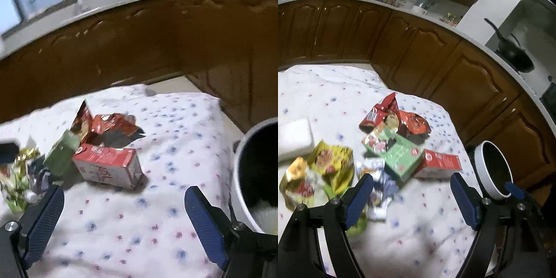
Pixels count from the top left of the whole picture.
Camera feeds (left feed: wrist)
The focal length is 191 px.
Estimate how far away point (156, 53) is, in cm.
146.6
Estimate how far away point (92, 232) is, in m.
0.205
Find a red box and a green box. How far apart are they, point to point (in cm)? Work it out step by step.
Red box: pixel (108, 163), depth ≈ 22.8 cm
Green box: pixel (63, 155), depth ≈ 25.9 cm
Difference across the image ≈ 6.6 cm
Depth difference = 25.9 − 22.8 = 3.1 cm
Straight-line distance = √(difference across the image² + depth difference²) = √(6.6² + 3.1²) = 7.3 cm
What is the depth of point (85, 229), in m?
0.211
